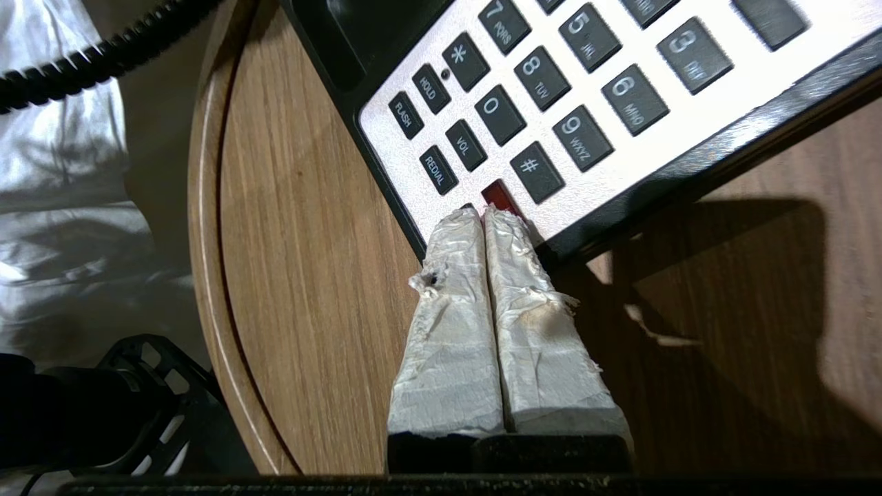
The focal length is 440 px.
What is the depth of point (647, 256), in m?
0.145
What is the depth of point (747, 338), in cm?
13.4
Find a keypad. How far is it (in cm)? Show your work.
Pixel: (699, 63)
Endpoints: (674, 30), (713, 80)
Apparent span = √((713 - 674)² + (80 - 30)²) = 63 px
True span ≈ 1.5 cm
Distance = focal length × true span / apparent span = 440 × 1.5 / 63 = 10.5 cm
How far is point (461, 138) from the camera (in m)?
0.134
